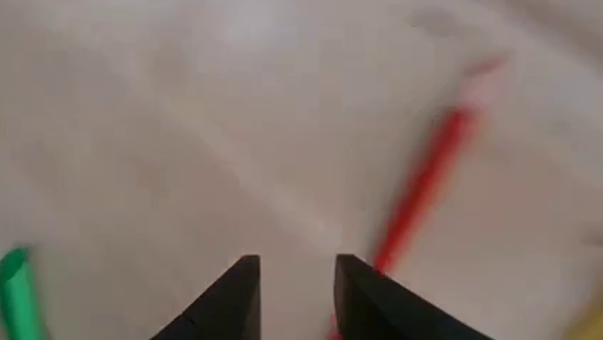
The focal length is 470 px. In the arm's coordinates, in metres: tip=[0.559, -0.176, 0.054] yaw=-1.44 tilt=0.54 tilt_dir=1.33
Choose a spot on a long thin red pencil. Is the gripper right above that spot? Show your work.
Long thin red pencil: at (453, 134)
Going straight down, the gripper lands at: (364, 228)
Error right in the picture ≈ 0.025 m
Error up in the picture ≈ 0.031 m
Picture right, in the arm's axes = (cos(yaw), sin(yaw)) = (cos(-1.44), sin(-1.44)) = (0.130, -0.991)
Picture up, in the arm's axes = (-sin(yaw), cos(yaw)) = (0.991, 0.130)
Move = error right × picture right + error up × picture up = 0.025 × (0.130, -0.991) + 0.031 × (0.991, 0.130) = (0.034, -0.021) m
New position = tip + move = (0.559, -0.176) + (0.034, -0.021) = (0.593, -0.197) m
Length of the move = √(0.034² + (-0.021)²) = 0.040 m
Lined up (within 0.02 m)? 0.040 ≥ 0.02, so no
